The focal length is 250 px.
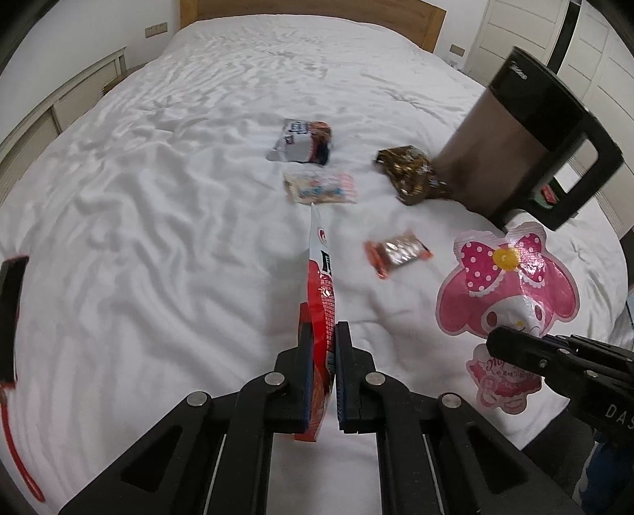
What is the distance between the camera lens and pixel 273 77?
42.2cm

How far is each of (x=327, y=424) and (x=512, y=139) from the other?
31.7 cm

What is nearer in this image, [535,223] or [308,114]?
[535,223]

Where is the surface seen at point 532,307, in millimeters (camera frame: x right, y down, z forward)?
(119, 27, 99)

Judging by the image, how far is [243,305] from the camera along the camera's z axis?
17.3cm

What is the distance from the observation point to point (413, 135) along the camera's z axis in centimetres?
33.3

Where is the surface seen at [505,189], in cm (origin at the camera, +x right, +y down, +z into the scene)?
(23.0, -8.5, 23.7)

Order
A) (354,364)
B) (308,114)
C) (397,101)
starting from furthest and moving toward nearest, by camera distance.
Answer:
(397,101), (308,114), (354,364)

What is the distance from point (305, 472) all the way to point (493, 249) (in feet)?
0.580

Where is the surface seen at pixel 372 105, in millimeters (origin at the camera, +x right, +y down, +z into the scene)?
(96, -270, 378)

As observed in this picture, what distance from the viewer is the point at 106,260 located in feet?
0.528

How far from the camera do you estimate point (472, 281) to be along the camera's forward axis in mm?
127

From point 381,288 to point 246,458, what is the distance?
16.8cm

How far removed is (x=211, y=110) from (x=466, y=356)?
1.402ft

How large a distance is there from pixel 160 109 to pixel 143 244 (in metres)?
0.287

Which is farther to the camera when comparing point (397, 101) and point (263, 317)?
point (397, 101)

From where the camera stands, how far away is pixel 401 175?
26.6 centimetres

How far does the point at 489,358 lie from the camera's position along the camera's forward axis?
11.3 cm

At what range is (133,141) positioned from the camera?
0.246m

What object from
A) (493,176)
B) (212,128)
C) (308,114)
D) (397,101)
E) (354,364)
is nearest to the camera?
(354,364)

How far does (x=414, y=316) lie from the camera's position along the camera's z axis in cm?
18.5

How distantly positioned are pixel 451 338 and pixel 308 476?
149mm

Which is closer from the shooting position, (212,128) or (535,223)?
(535,223)
